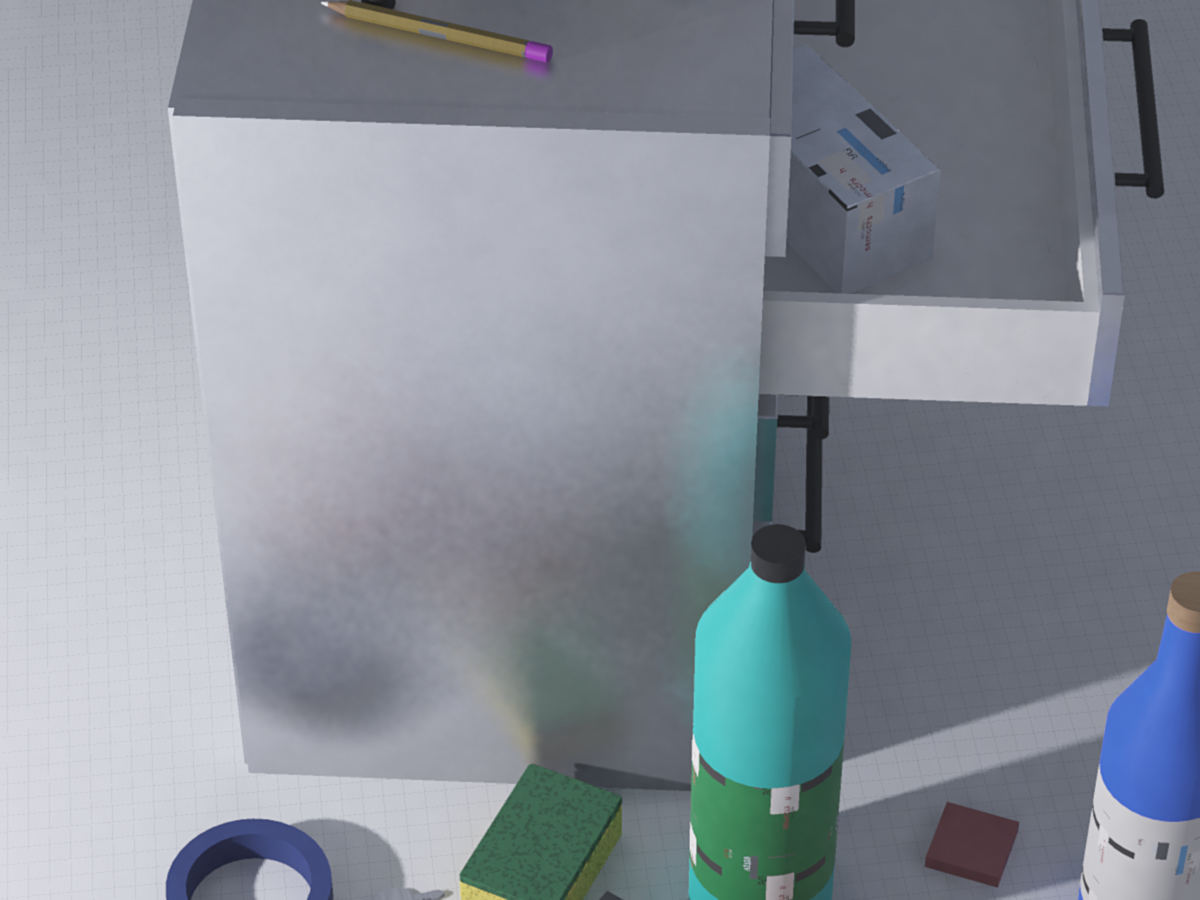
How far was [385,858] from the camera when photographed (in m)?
2.079

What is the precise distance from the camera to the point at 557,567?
1.979 meters

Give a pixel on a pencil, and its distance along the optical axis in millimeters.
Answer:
(443, 30), 1794 millimeters

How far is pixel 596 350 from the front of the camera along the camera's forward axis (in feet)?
6.086

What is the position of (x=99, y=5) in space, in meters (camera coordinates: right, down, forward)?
(-0.401, -0.356, 2.696)

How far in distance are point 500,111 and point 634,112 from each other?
7.0 cm

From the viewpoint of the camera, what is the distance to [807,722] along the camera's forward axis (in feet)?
6.182

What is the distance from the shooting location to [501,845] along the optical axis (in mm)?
2040

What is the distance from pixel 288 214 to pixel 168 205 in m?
0.743

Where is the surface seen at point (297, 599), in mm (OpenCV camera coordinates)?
(-181, 89, 2011)

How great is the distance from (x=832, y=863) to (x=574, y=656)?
0.198 metres

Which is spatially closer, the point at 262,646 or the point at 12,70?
the point at 262,646

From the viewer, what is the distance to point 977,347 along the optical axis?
187.0 cm

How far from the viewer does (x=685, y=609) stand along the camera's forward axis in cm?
199.9

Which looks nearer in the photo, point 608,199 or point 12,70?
point 608,199

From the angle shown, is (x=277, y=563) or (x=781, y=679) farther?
(x=277, y=563)

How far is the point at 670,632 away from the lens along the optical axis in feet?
6.607

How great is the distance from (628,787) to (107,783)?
0.329 m

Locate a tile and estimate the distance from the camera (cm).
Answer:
(972,844), 207.4 cm
